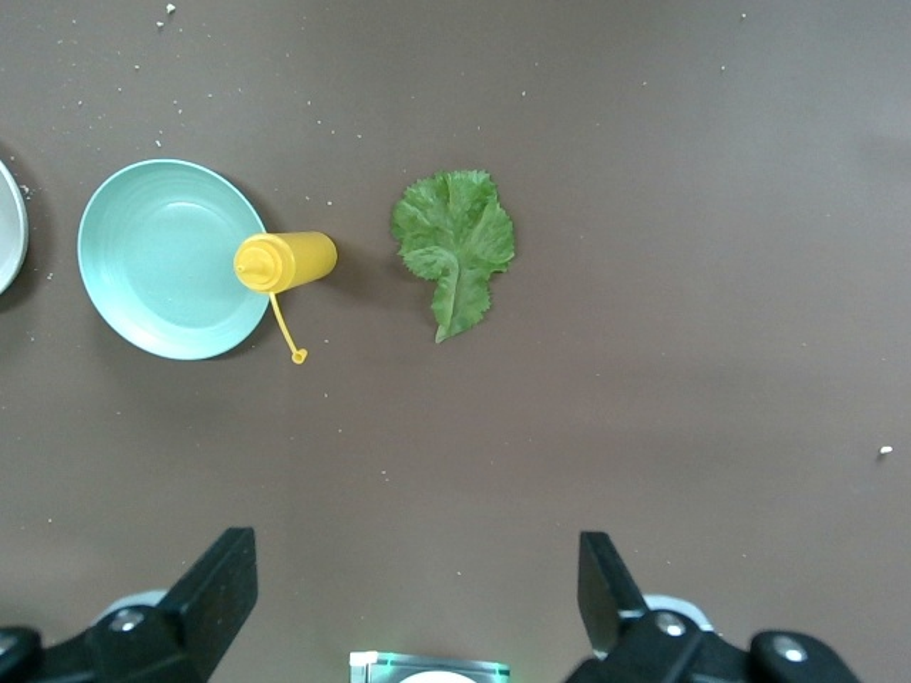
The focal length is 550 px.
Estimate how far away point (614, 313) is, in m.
0.564
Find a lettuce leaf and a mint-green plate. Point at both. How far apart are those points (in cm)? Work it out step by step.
Lettuce leaf: at (450, 221), depth ≈ 54.3 cm
Mint-green plate: at (165, 224), depth ≈ 55.6 cm
Offset in the image plane ≈ 28.9 cm
Depth offset = 55.6 − 54.3 = 1.3 cm
Distance = √(offset in the image plane² + depth offset²) = √(28.9² + 1.3²) = 28.9 cm
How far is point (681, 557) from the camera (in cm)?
62.4
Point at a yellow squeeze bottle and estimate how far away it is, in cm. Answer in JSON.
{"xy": [274, 263], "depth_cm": 41.4}
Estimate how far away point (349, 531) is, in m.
0.634
